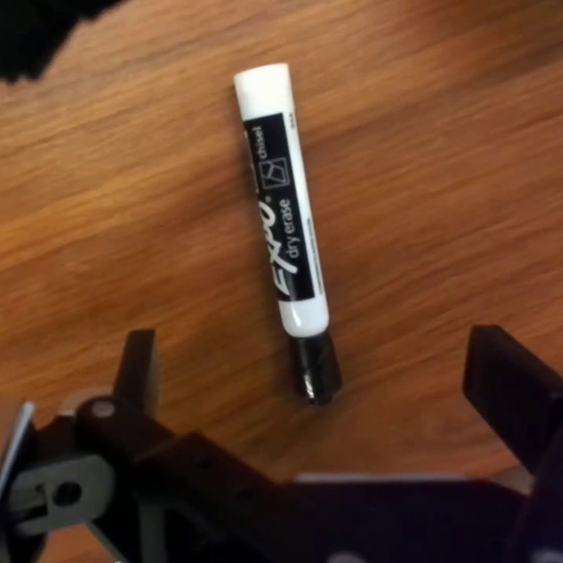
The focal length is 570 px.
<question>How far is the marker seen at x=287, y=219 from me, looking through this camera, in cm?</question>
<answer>19.2 centimetres</answer>
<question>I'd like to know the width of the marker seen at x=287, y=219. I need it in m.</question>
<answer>0.017 metres</answer>
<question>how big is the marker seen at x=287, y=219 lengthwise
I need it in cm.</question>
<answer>11.9 centimetres</answer>
